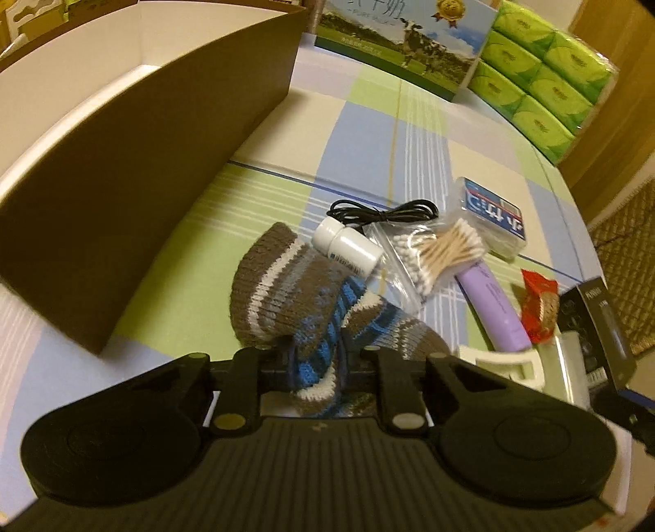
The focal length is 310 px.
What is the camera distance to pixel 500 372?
0.555 feet

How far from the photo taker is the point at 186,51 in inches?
11.53

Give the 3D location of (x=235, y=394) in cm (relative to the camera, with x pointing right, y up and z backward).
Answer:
(-2.1, -3.5, -7.0)

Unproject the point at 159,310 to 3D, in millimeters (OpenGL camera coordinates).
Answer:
(-97, -31, -165)

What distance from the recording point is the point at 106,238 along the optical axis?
11.9 cm

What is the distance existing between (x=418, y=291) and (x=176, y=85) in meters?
0.199

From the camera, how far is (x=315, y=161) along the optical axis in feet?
0.886

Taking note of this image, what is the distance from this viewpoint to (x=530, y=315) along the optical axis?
0.216 meters

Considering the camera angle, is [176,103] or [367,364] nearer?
[367,364]

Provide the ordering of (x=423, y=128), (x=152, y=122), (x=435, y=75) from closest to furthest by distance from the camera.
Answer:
1. (x=152, y=122)
2. (x=423, y=128)
3. (x=435, y=75)

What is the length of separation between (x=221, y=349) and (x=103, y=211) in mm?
98

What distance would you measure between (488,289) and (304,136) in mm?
220

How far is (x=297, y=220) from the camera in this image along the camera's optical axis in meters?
0.228

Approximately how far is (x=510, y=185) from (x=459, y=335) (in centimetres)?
25.6

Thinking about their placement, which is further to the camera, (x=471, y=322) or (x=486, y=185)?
(x=486, y=185)

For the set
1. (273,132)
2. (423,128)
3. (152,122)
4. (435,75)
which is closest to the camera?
(152,122)

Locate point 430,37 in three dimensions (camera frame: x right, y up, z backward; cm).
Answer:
(17.8, 35.4, -36.7)

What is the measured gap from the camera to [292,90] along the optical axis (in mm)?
337

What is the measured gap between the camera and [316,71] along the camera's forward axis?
1.255ft

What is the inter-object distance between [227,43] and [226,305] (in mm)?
163

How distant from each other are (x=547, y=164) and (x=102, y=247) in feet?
2.105

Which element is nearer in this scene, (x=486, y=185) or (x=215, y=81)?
(x=215, y=81)

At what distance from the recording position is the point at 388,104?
0.371 meters
